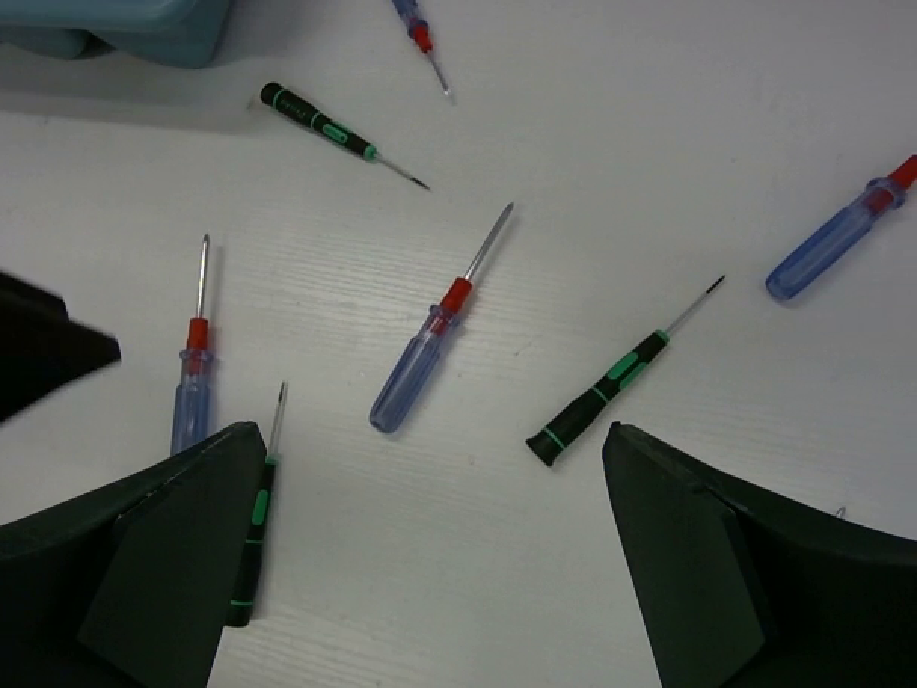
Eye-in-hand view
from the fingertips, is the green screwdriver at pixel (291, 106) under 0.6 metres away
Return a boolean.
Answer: True
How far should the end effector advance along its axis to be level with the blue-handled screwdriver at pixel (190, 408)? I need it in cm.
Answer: Estimated 13.8 centimetres.
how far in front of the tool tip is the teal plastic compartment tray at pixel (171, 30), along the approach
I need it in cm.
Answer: Still 33.0 centimetres.
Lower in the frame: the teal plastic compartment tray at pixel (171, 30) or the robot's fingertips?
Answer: In the frame, the robot's fingertips appear lower than the teal plastic compartment tray at pixel (171, 30).
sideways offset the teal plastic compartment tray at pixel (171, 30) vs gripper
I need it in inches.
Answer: Should be 6.8 inches left.
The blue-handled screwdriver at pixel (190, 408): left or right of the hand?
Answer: Confirmed: left.
